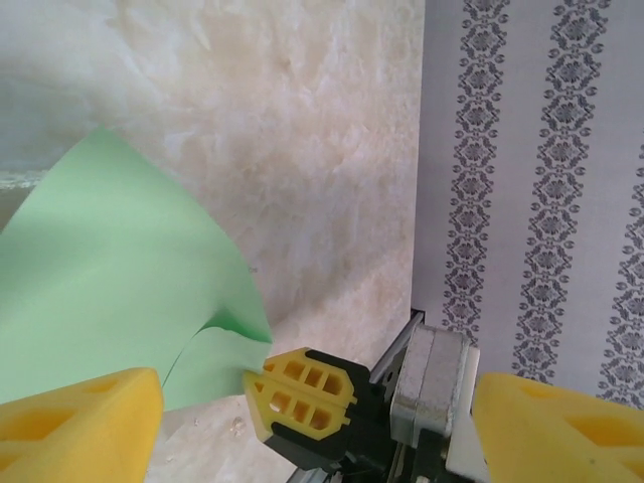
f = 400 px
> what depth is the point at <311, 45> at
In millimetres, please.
The estimated depth of the point at <311, 45> from the camera is 321 mm.
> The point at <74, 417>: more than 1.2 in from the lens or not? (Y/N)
Y.
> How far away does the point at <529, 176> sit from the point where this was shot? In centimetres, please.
The camera is separated from the point at <529, 176> by 66.2 cm.
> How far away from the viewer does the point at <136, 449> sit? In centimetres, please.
The distance from the camera to the point at <136, 449> is 8.2 cm.
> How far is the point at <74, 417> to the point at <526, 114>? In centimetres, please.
As the crow flies, the point at <74, 417> to the point at <526, 114> is 73.8 cm.
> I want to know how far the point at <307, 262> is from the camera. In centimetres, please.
The point at <307, 262> is at a depth of 35.5 cm.
